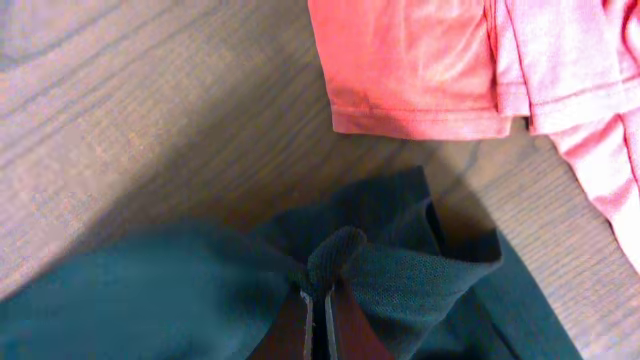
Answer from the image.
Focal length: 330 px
What's the depth to the surface at (26, 293)?
A. 251 mm
B. 496 mm
Answer: A.
Camera-wise, the surface at (366, 24) or the surface at (153, 285), which is closer?
A. the surface at (366, 24)
B. the surface at (153, 285)
Answer: A.
Camera-to-surface at (485, 316) range?
A. 144 mm
B. 210 mm
Answer: B.
Determine the distance from the surface at (26, 293) to the surface at (262, 47).
A. 262 mm
B. 419 mm
Answer: A.
For this image, determine the depth of the surface at (262, 47).
A. 104 mm
B. 214 mm
C. 440 mm
Answer: B.
What's the distance to the surface at (167, 56) from the camera position?
A. 220 mm
B. 110 mm
C. 28 mm
D. 55 mm
Answer: A.
